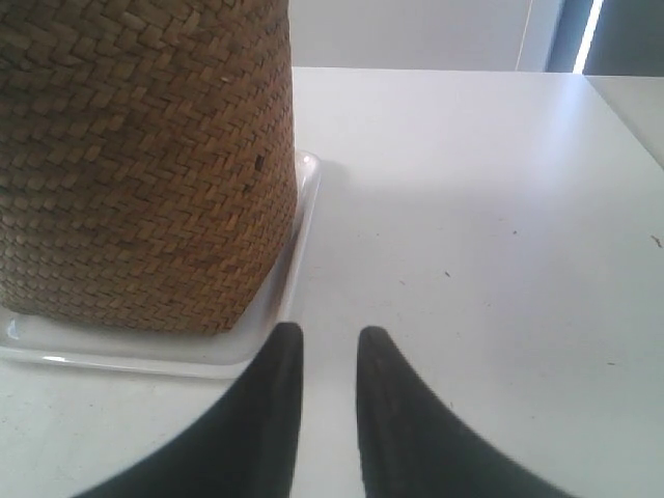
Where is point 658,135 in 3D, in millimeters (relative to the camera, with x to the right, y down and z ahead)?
(344, -97, 543)

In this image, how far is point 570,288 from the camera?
0.359 m

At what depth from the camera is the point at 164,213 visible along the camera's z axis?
24.7 centimetres

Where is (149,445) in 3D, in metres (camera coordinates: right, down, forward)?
(-0.094, 0.114, 0.269)

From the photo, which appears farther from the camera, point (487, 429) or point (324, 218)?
point (324, 218)

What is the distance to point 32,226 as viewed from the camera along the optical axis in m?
0.245

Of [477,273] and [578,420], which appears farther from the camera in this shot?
[477,273]

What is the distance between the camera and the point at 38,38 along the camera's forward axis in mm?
184

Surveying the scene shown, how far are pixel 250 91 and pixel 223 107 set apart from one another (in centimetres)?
1.9

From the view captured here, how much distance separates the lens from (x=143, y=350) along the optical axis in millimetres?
315

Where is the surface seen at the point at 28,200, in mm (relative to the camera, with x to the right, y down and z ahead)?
(-137, -12, 234)

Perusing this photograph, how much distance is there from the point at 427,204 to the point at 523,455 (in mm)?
229

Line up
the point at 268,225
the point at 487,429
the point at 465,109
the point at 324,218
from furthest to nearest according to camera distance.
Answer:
the point at 465,109, the point at 324,218, the point at 268,225, the point at 487,429

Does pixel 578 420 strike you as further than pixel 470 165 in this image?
No

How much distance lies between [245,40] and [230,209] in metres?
0.085

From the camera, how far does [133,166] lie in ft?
0.747

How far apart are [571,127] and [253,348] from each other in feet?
1.425

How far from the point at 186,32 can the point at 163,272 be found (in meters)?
0.124

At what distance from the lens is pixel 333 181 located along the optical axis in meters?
0.479

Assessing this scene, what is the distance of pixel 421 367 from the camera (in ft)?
1.008

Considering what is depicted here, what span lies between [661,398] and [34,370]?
14.22 inches

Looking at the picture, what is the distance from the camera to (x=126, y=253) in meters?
0.258

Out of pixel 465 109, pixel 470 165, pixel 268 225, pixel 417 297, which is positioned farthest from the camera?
pixel 465 109
